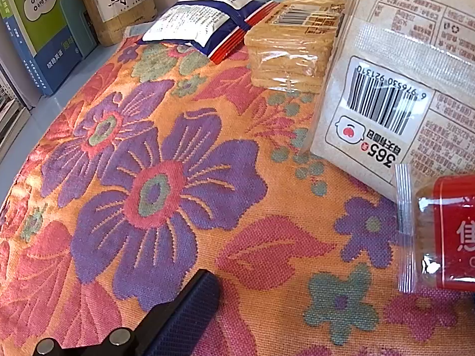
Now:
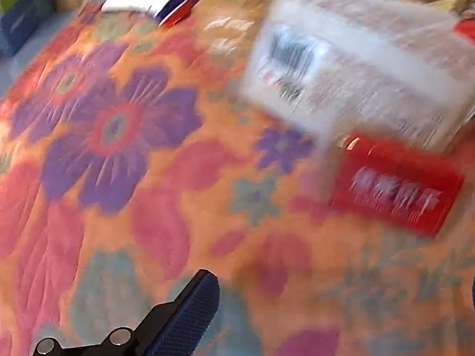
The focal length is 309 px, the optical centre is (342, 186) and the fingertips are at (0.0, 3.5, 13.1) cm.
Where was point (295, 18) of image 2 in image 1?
[381, 51]
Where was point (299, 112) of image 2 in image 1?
[396, 184]
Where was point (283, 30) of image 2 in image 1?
[366, 68]
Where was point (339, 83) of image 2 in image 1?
[451, 145]
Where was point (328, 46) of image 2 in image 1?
[432, 92]
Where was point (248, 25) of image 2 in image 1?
[313, 60]
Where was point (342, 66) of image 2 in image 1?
[454, 121]
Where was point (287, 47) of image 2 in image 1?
[374, 92]
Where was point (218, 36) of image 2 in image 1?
[277, 73]
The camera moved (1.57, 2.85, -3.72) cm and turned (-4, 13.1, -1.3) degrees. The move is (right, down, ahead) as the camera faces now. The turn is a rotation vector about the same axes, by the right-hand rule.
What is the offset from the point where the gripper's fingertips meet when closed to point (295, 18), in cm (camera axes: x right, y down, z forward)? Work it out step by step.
In image 1: (381, 51)
Lens distortion: too large to triangulate
Estimated depth ≈ 13.7 cm
Right of the camera ≈ -2.3 cm
Down from the camera ≈ -8.4 cm
Offset = (right, down, depth) - fingertips = (-2.3, -8.4, 13.7) - (0.0, 3.5, 13.1) = (-2.3, -11.9, 0.6) cm
Would closing now pinch that exact spot? no
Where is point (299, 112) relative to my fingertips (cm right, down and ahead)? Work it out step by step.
In image 1: (396, 184)
Lens distortion: small
Without the rotation = (396, 184) rotated by (4, -13.1, 1.3) degrees = (325, 163)
Disparity in y = 163 - 112 = 51 px
Pixels from centre = 163 - 186 = -23 px
Depth = (focal length × move down - pixels from centre × move ahead) / disparity = (309 × 2.85 - (-23) × (-3.72)) / 51 = (880.65 - 85.56) / 51 = 795.09 / 51 = 15.6 cm
Right of the camera ≈ -2.2 cm
Down from the camera ≈ -3.9 cm
Offset = (right, down, depth) - fingertips = (-2.2, -3.9, 15.6) - (0.0, 3.5, 13.1) = (-2.2, -7.4, 2.5) cm
Would closing now pinch that exact spot? no
